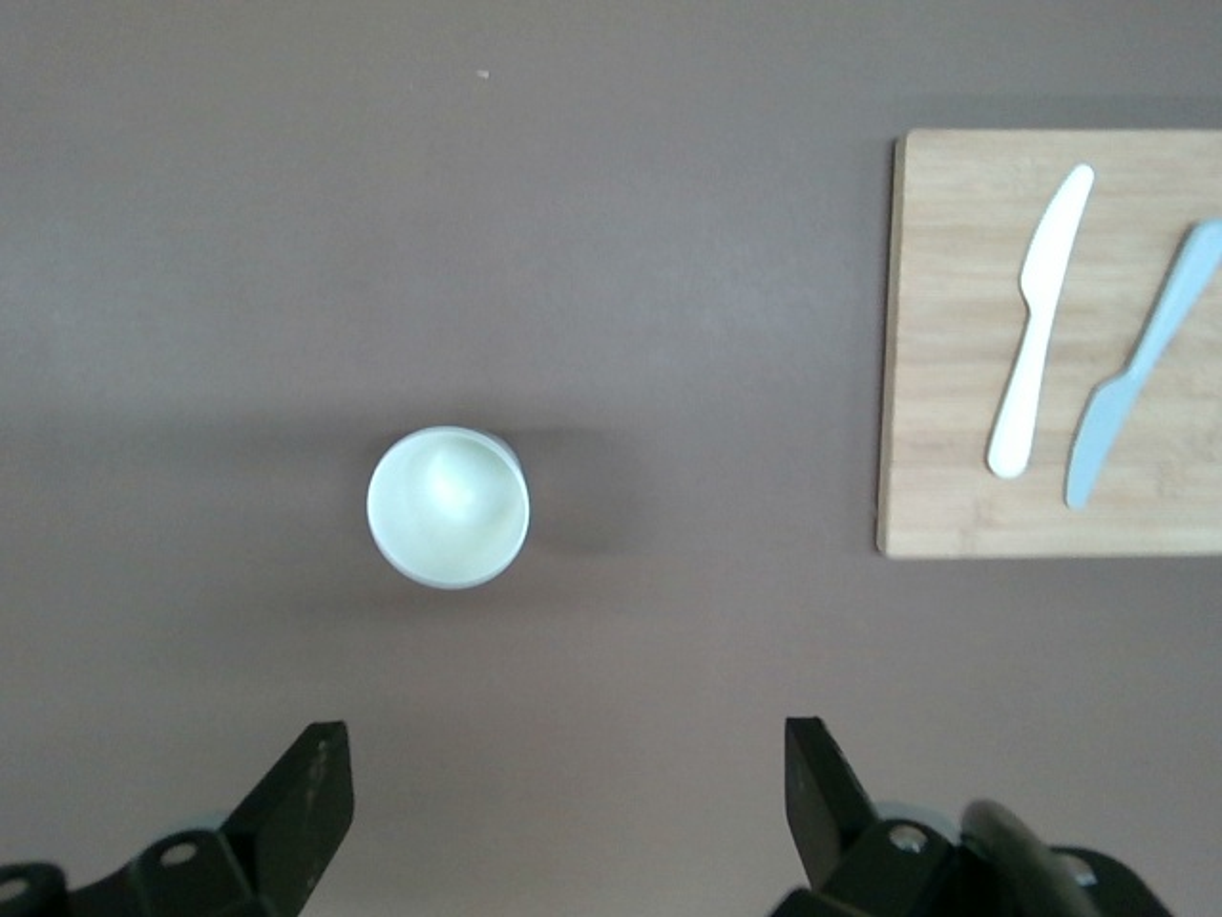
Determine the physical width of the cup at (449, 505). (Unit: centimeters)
about 7.7 cm
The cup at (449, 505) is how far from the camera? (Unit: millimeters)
about 380 mm
